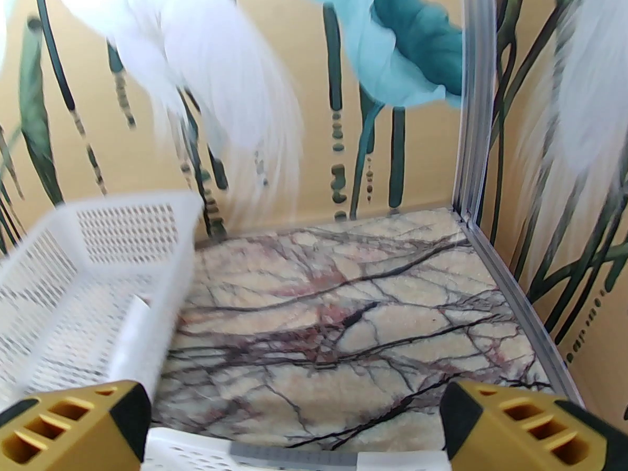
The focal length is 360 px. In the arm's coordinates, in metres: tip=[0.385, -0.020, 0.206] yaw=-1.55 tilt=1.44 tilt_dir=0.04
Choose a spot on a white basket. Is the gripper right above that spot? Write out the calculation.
White basket: at (91, 290)
Where the gripper would land: (325, 466)
Error right in the picture: about -0.317 m
Error up in the picture: about 0.233 m
Picture right, in the arm's axes = (cos(yaw), sin(yaw)) = (cos(-1.55), sin(-1.55)) = (0.021, -1.000)
Picture up, in the arm's axes = (-sin(yaw), cos(yaw)) = (1.000, 0.021)
Move = error right * picture right + error up * picture up = -0.317 * (0.021, -1.000) + 0.233 * (1.000, 0.021) = (0.226, 0.322) m
Target = tip + move = (0.385, -0.020) + (0.226, 0.322) = (0.611, 0.302) m
Length of the move = sqrt(0.226^2 + 0.322^2) = 0.393 m
Lined up (within 0.02 m)? 0.393 >= 0.02, so no
